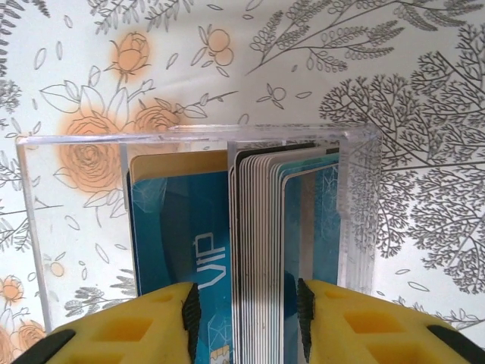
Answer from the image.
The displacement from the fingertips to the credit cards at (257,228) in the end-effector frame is zero centimetres right, two centimetres up and one centimetre forward.
